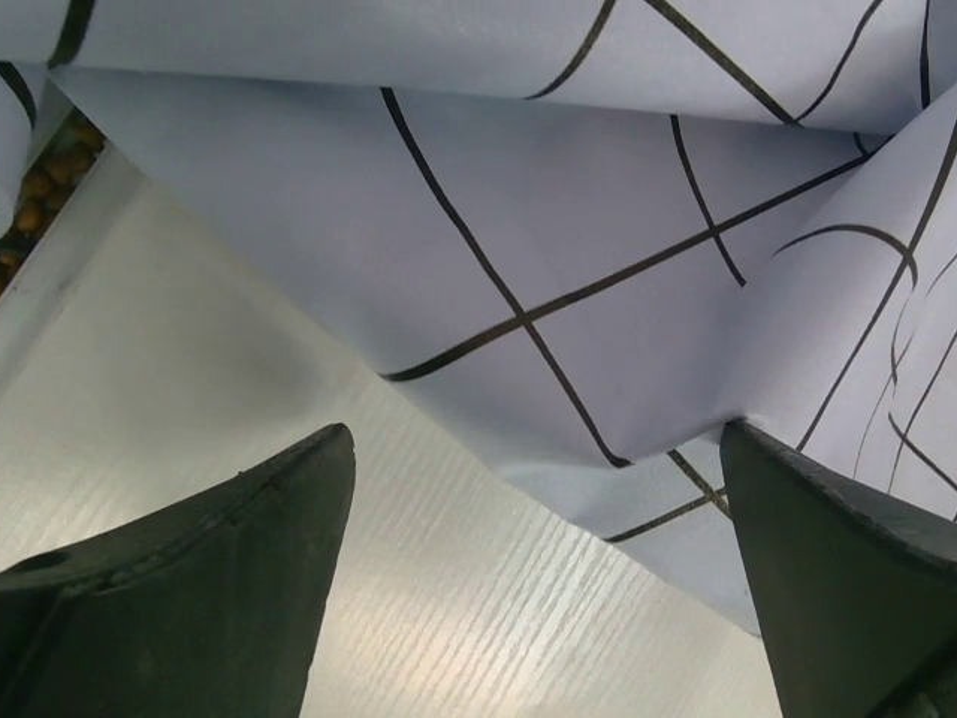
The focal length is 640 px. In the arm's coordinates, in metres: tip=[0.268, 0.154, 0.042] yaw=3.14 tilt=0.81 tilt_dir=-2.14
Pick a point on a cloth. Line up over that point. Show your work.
Cloth: at (649, 217)
Spot straight below the gripper: (503, 417)
Gap right in the image ≈ 0.054 m
Gap up in the image ≈ 0.049 m
Image right, in the arm's axes = (cos(yaw), sin(yaw)) = (cos(3.14), sin(3.14)) = (-1.000, 0.002)
Image up, in the arm's axes = (-sin(yaw), cos(yaw)) = (-0.002, -1.000)
Move = gap right * image right + gap up * image up = 0.054 * (-1.000, 0.002) + 0.049 * (-0.002, -1.000) = (-0.054, -0.049) m
New position = tip + move = (0.268, 0.154) + (-0.054, -0.049) = (0.214, 0.105) m
Length of the move = sqrt((-0.054)^2 + (-0.049)^2) = 0.073 m
Lined up already (within 0.02 m)? 0.073 >= 0.02, so no
